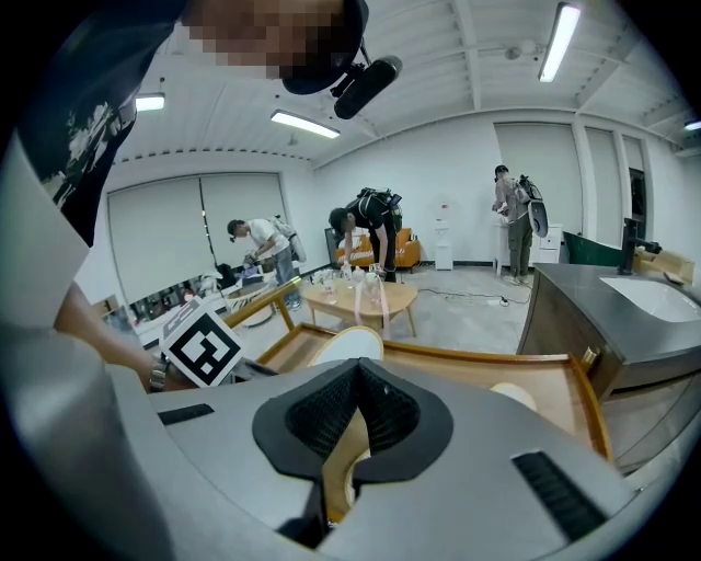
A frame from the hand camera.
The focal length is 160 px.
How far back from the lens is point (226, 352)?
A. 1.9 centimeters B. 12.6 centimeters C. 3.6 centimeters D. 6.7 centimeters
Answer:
B. 12.6 centimeters
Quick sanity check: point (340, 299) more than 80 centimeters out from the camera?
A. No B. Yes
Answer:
B. Yes
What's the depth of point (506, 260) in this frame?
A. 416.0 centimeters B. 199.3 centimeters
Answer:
B. 199.3 centimeters
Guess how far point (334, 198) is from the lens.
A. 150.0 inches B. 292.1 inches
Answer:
A. 150.0 inches
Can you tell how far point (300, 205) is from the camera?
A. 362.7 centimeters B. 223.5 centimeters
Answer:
A. 362.7 centimeters
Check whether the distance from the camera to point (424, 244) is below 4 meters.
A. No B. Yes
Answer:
B. Yes
